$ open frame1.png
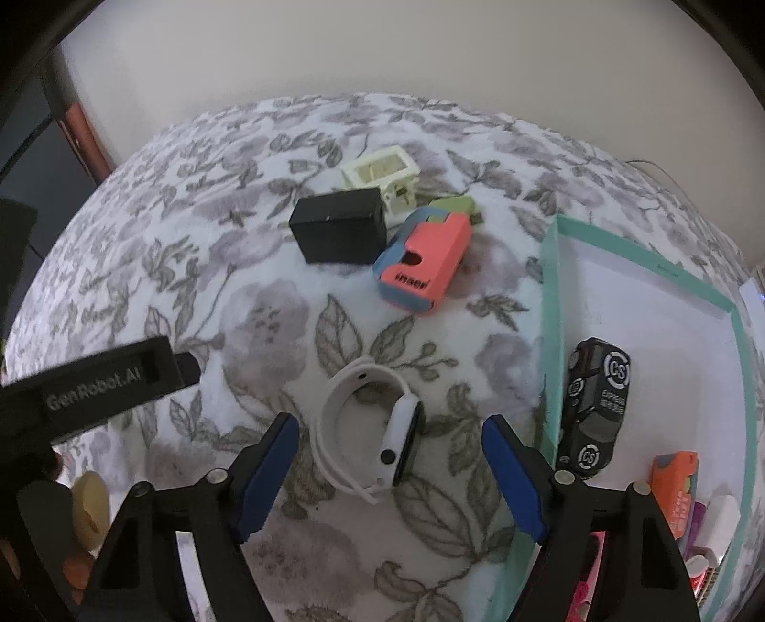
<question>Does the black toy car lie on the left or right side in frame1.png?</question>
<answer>Right</answer>
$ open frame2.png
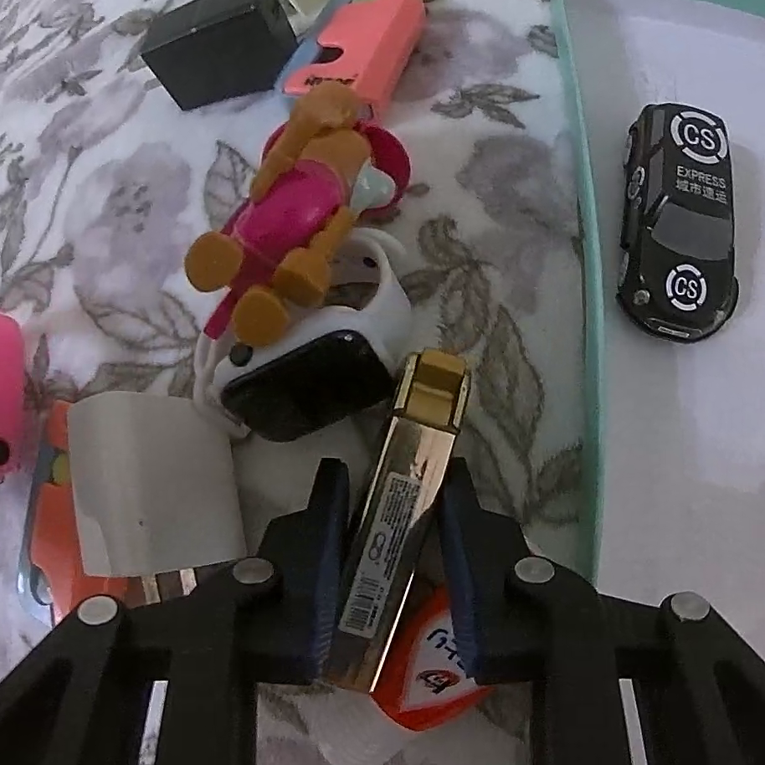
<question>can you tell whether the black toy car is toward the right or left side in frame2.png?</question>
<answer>Right</answer>
